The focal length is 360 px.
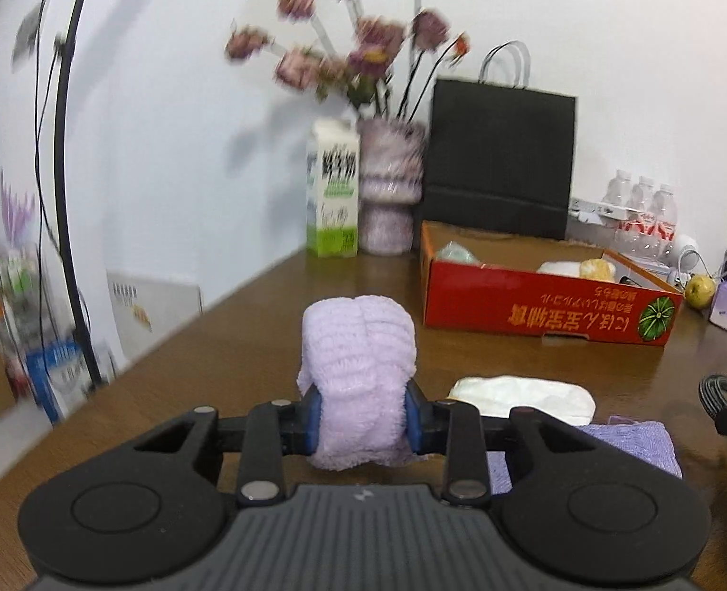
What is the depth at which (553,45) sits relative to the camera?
508 mm

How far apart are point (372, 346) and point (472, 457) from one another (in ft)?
0.261

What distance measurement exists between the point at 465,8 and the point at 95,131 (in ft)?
3.608

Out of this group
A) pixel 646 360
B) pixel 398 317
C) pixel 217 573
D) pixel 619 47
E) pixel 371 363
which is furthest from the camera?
pixel 619 47

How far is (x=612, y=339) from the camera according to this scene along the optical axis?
0.330 meters

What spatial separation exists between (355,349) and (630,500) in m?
0.113

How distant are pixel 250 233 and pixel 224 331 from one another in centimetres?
52.3

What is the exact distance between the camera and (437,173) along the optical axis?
0.564 m

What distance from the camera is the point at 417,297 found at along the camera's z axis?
0.435 meters

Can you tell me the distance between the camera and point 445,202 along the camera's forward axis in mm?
576

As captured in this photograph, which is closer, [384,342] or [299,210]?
[384,342]

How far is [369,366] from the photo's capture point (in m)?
0.137

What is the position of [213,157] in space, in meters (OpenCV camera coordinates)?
(-0.360, -0.334, 0.754)

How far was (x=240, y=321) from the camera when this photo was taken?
0.348 meters

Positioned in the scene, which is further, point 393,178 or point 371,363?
point 393,178

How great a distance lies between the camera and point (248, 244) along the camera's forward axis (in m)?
0.811

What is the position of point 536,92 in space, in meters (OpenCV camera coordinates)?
(0.290, -0.340, 0.471)

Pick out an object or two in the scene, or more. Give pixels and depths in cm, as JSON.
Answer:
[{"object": "rolled lilac towel", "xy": [357, 373], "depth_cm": 13.4}, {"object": "brown bench", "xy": [253, 325], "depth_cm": 34.4}]
